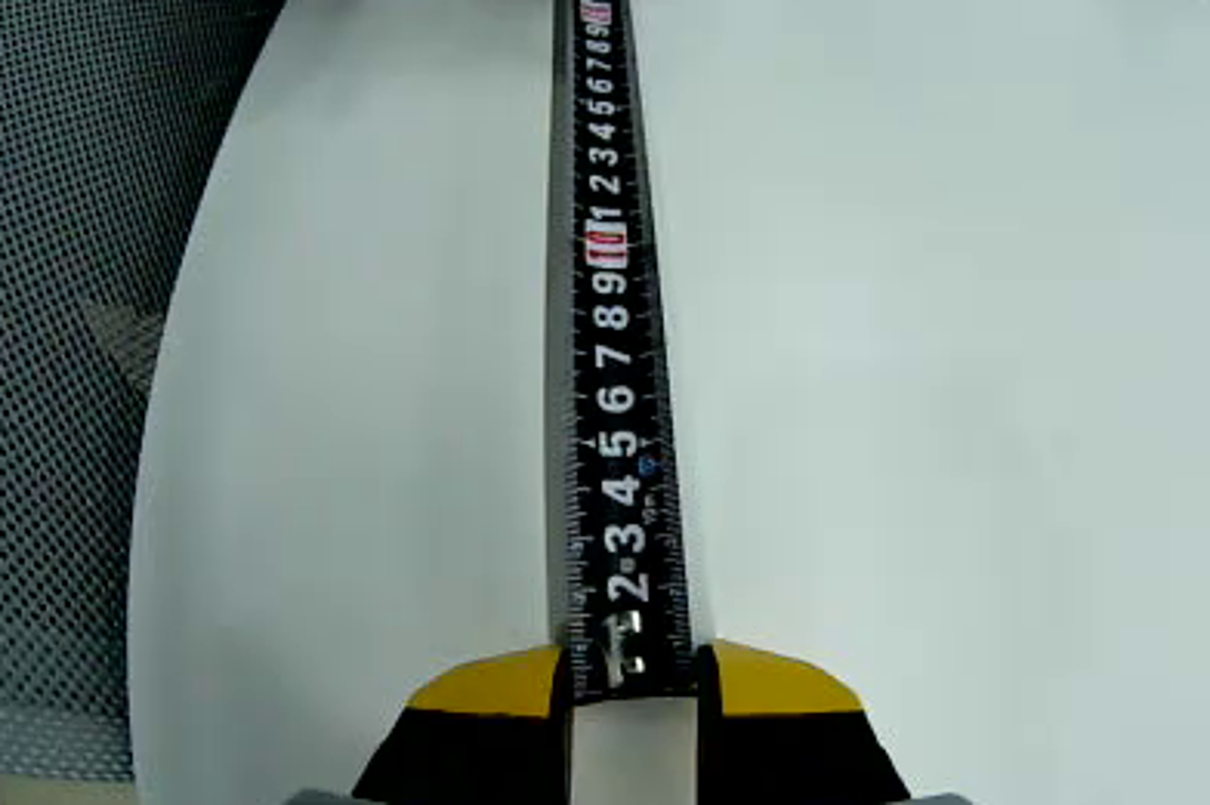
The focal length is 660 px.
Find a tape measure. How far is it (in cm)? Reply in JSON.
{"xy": [621, 565], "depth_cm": 11.8}
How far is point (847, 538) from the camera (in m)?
0.138
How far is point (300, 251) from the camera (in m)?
0.169
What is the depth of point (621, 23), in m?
0.202
